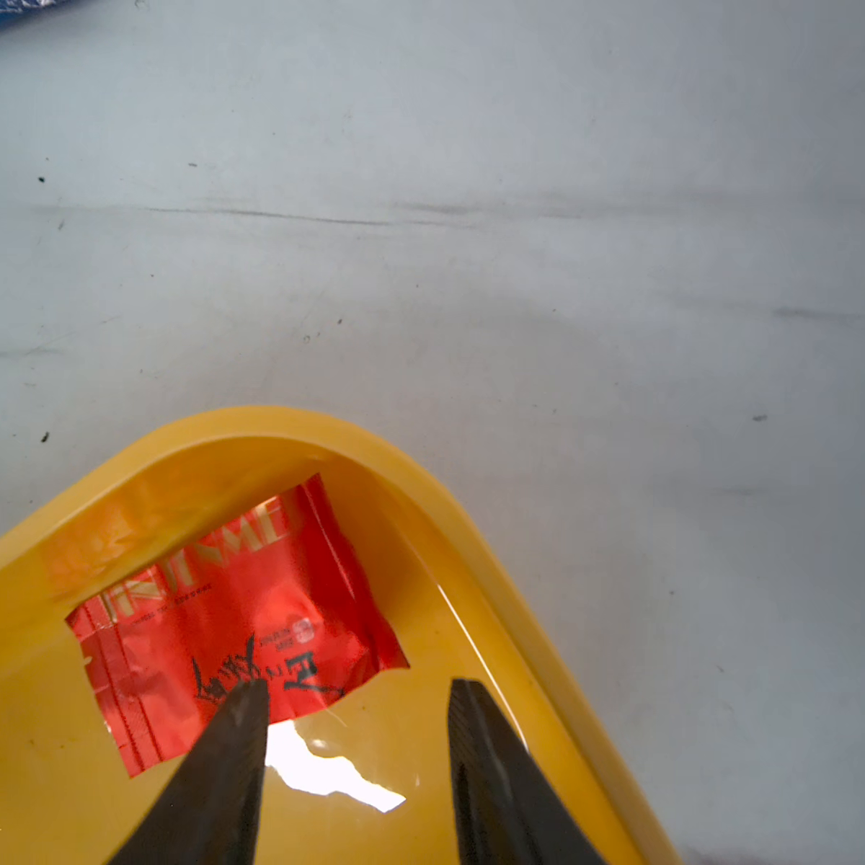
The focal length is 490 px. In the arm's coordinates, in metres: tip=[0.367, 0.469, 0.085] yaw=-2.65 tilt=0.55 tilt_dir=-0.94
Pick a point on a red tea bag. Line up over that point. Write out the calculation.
Red tea bag: at (277, 638)
Spot straight below the gripper: (377, 645)
Gap right in the image ≈ -0.027 m
Gap up in the image ≈ 0.002 m
Image right, in the arm's axes = (cos(yaw), sin(yaw)) = (cos(-2.65), sin(-2.65)) = (-0.882, -0.472)
Image up, in the arm's axes = (-sin(yaw), cos(yaw)) = (0.472, -0.882)
Move = gap right × image right + gap up × image up = -0.027 × (-0.882, -0.472) + 0.002 × (0.472, -0.882) = (0.025, 0.011) m
Target = tip + move = (0.367, 0.469) + (0.025, 0.011) = (0.392, 0.480) m
Length of the move = √(0.025² + 0.011²) = 0.027 m
Lined up already (within 0.02 m)? 0.027 ≥ 0.02, so no
